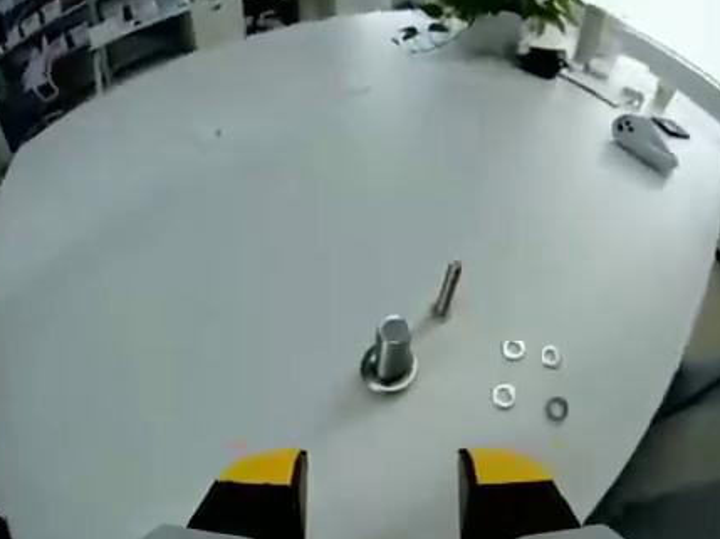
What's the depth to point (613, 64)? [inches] 37.2 in
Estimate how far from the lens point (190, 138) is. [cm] 45.6 cm
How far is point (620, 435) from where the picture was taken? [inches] 7.9 in
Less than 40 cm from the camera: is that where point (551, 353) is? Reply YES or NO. YES
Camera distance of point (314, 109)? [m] 0.487 m
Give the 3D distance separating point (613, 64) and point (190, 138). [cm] 143.9 cm
